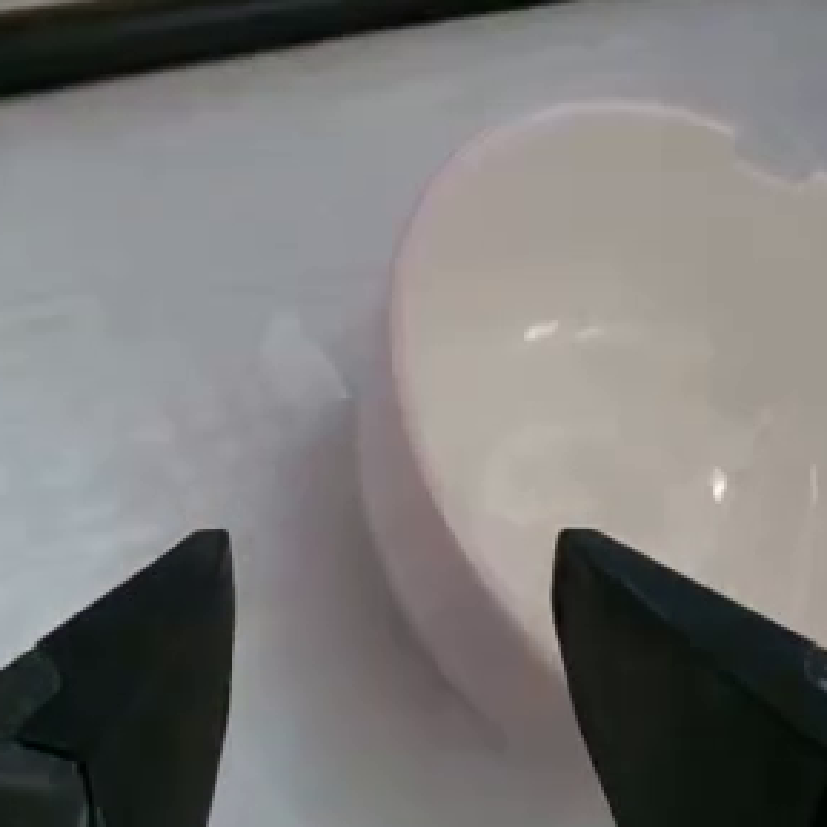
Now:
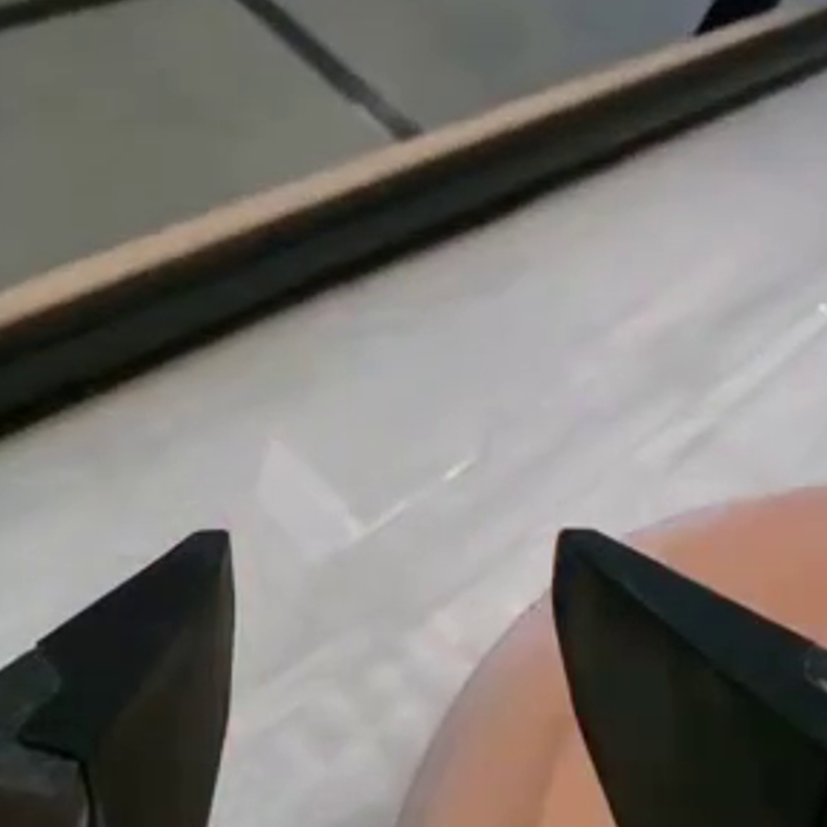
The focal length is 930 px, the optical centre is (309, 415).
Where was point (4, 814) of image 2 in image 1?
on the gripper
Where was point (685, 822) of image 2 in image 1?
on the gripper
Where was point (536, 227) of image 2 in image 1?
[559, 19]
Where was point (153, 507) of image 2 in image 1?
[262, 130]
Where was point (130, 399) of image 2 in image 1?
[251, 65]
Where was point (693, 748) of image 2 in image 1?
on the gripper
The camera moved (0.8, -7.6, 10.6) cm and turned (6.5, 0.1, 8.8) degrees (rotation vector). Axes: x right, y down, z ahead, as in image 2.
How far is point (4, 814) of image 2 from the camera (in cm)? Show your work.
Match in image 1: it moves with the camera, so can't triangulate
Estimated depth ≈ 4.7 cm
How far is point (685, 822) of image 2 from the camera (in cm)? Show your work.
Match in image 1: it moves with the camera, so can't triangulate
Estimated depth ≈ 7.7 cm
